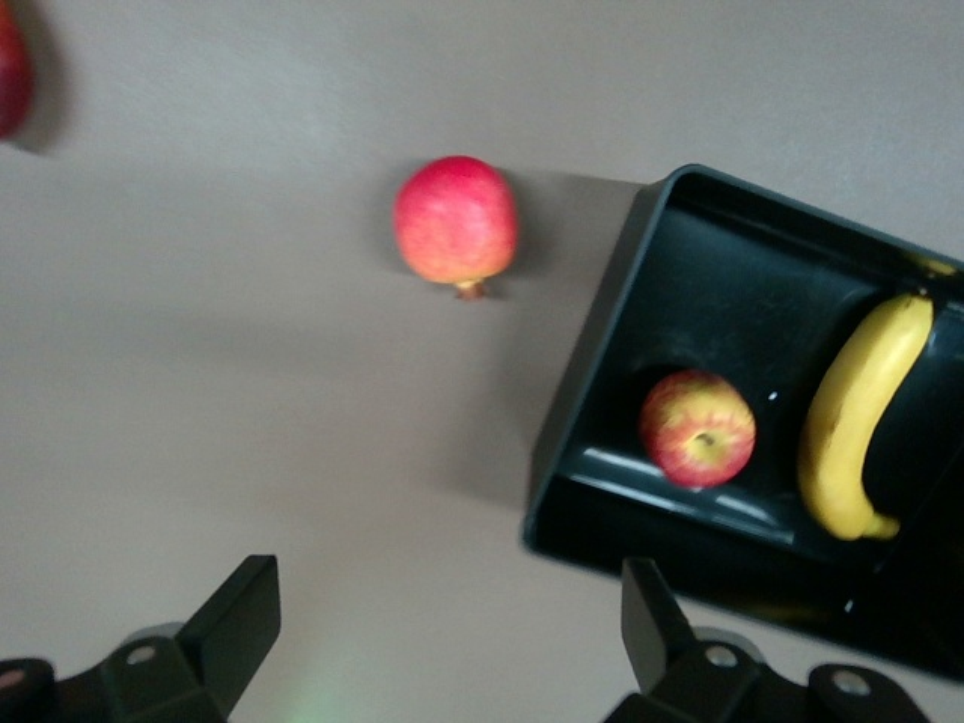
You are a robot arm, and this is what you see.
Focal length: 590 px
Counting pixel columns from the left edge, does the apple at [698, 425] come after the middle column?
yes

Reading the image from left to right, which do you come to first, the apple or the banana?
the apple

If this photo were printed on clear film and viewed from the front, would the pomegranate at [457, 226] be on the left or right of the banana?
left

Does the part of the box at [731, 279] lie within pixel columns 0 to width / 2?
no

